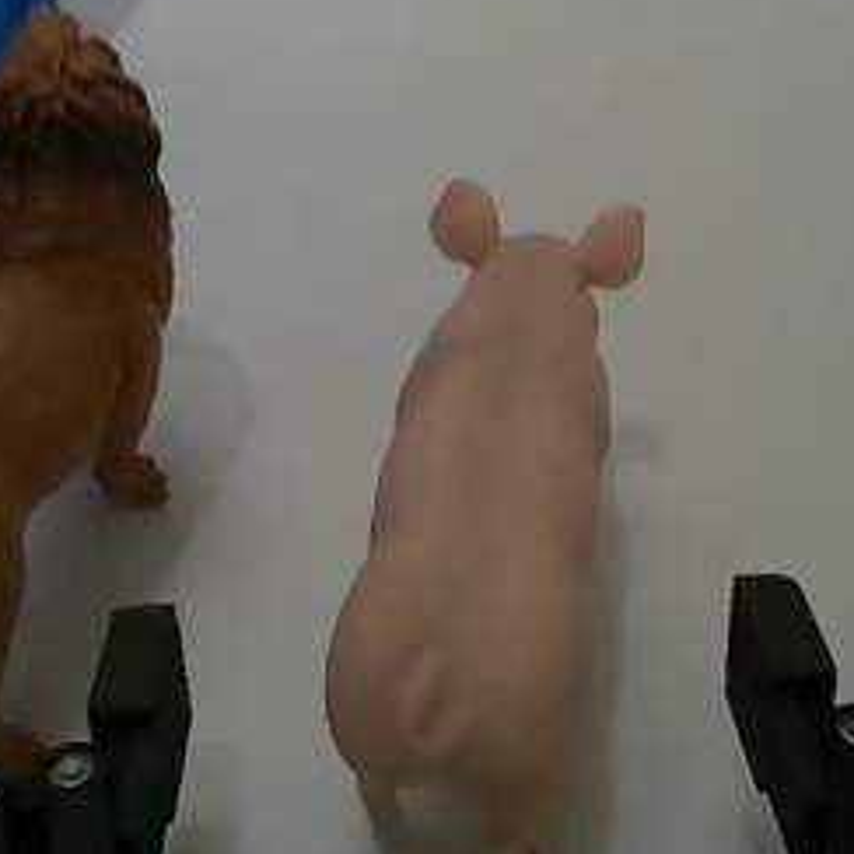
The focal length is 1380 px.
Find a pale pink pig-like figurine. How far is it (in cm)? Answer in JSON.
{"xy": [467, 628], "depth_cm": 15.0}
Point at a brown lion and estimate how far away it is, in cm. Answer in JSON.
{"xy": [29, 376], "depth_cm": 17.5}
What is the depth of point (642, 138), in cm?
28.4
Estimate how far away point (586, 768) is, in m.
0.190
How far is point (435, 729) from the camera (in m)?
0.146
